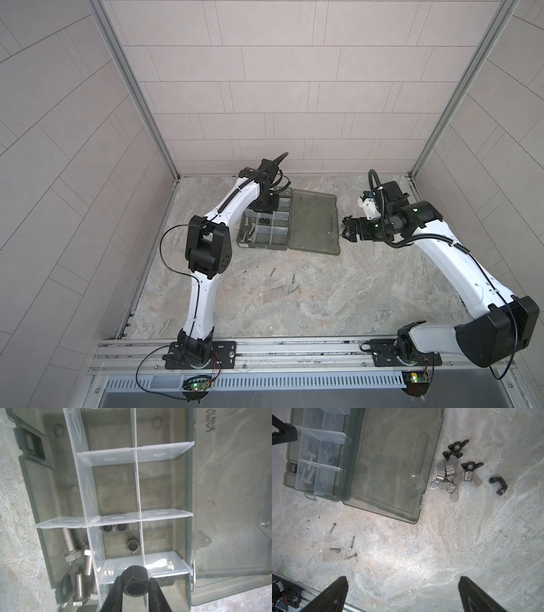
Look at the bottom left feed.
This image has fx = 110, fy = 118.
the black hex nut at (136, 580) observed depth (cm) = 8.4
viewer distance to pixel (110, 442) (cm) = 17.0
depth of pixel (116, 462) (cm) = 16.4
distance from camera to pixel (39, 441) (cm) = 14.9
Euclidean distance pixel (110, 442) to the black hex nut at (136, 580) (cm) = 16.9
